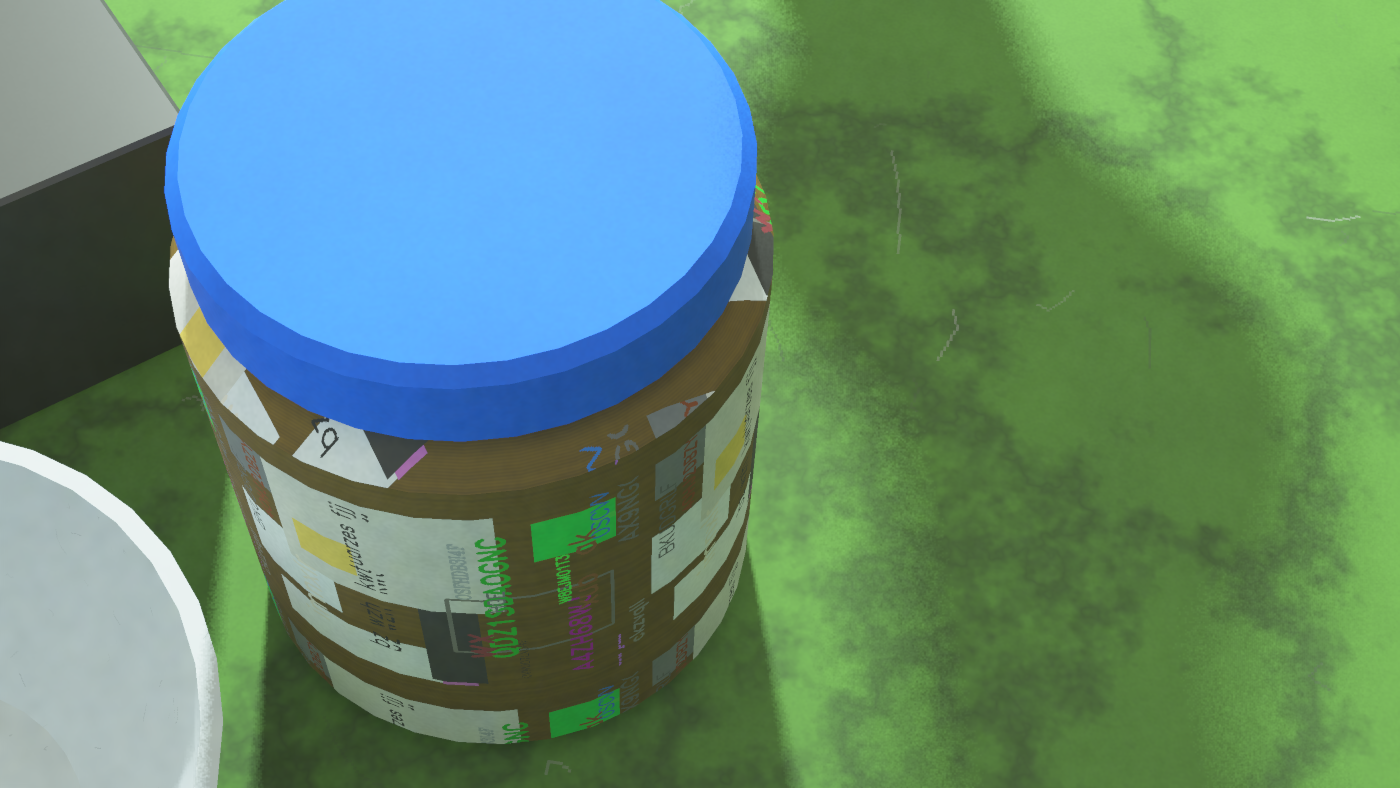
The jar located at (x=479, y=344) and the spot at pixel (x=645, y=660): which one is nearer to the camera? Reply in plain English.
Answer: Of the jar located at (x=479, y=344) and the spot at pixel (x=645, y=660), the one in front from the camera's view is the jar located at (x=479, y=344).
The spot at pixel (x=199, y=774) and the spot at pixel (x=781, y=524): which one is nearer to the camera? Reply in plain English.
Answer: Of the spot at pixel (x=199, y=774) and the spot at pixel (x=781, y=524), the one in front from the camera's view is the spot at pixel (x=199, y=774).
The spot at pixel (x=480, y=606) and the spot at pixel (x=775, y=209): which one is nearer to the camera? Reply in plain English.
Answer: Of the spot at pixel (x=480, y=606) and the spot at pixel (x=775, y=209), the one in front from the camera's view is the spot at pixel (x=480, y=606).
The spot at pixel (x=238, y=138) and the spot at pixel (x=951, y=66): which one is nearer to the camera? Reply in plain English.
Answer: Of the spot at pixel (x=238, y=138) and the spot at pixel (x=951, y=66), the one in front from the camera's view is the spot at pixel (x=238, y=138).
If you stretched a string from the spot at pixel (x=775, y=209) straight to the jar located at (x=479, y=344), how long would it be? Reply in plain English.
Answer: The Euclidean distance from the spot at pixel (x=775, y=209) to the jar located at (x=479, y=344) measures 15.4 cm.
